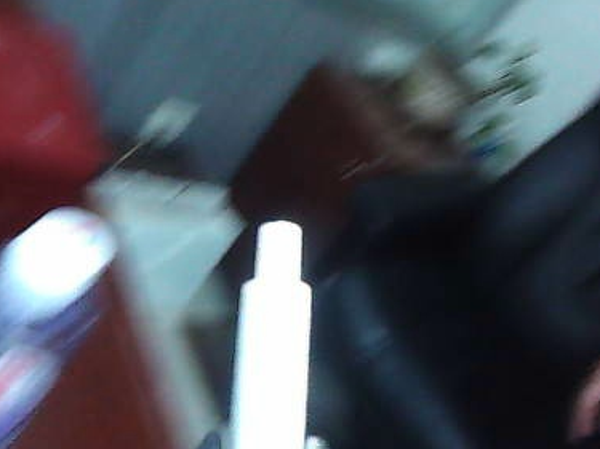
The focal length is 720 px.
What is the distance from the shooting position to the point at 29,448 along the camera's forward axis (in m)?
0.44

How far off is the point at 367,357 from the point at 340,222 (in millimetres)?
416

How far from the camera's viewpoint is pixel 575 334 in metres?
1.37

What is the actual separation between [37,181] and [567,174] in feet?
4.04

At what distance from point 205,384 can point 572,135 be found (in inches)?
37.03

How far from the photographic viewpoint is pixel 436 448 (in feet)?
3.61

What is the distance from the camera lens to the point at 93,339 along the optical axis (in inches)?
20.52

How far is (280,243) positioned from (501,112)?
1.72 m

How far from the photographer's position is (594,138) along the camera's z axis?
147.0cm

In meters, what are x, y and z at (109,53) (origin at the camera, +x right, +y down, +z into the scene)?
(-0.371, -0.334, 1.414)

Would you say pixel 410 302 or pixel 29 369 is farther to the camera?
pixel 410 302

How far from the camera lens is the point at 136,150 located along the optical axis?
1.61 metres

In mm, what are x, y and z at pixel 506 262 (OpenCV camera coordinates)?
(422, 79, 1479)

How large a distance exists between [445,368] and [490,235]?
0.40 m

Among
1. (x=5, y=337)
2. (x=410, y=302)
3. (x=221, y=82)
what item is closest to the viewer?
(x=5, y=337)

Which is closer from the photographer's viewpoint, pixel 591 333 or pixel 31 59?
pixel 31 59

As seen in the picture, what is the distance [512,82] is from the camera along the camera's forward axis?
1.72 m

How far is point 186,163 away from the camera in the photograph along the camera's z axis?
5.625 ft

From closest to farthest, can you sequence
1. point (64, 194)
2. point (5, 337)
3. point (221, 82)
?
point (5, 337), point (64, 194), point (221, 82)

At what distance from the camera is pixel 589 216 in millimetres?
1440

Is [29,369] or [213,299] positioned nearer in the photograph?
[29,369]

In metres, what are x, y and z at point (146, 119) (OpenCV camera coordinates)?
(-0.332, -0.229, 1.574)

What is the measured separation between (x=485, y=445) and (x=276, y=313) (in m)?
1.11
